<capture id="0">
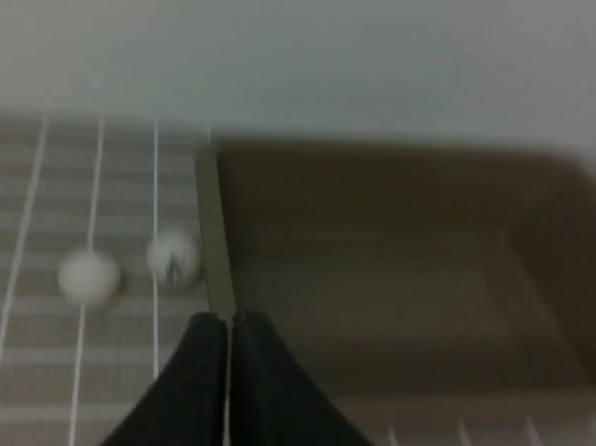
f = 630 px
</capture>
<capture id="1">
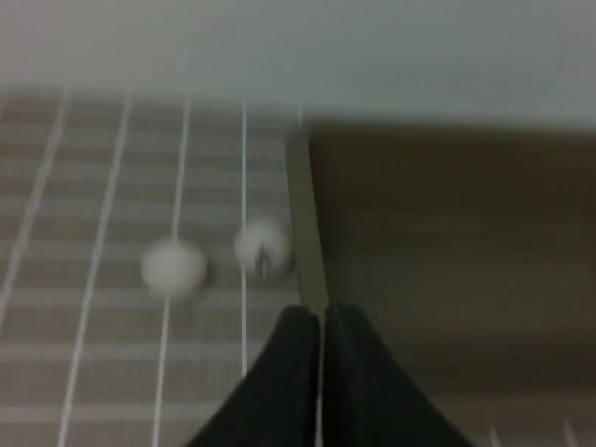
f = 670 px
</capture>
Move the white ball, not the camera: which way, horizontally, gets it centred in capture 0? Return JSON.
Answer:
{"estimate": "right"}
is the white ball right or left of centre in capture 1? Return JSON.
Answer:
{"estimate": "left"}
